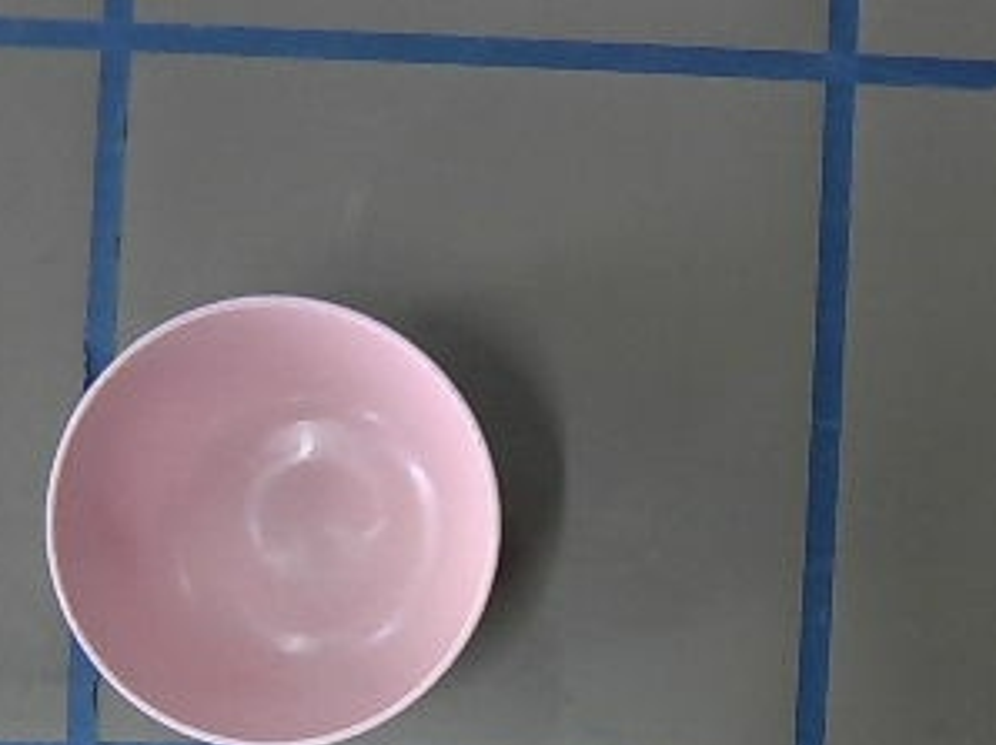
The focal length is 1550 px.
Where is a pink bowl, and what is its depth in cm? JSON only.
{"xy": [275, 502], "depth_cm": 50.7}
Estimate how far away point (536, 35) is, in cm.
51.2
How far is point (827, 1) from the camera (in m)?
0.510
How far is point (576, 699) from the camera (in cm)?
51.3
